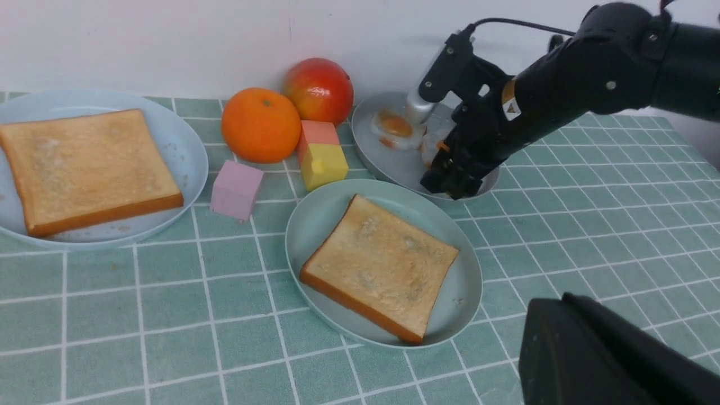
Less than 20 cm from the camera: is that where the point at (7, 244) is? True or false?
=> false
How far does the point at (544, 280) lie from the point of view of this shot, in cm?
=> Estimated at 53.3 cm.
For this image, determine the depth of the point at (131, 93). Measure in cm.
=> Depth: 50.0 cm.
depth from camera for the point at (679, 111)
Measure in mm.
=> Its depth is about 344 mm.
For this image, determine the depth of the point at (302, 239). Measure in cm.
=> Estimated at 45.5 cm.
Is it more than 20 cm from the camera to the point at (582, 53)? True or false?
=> true
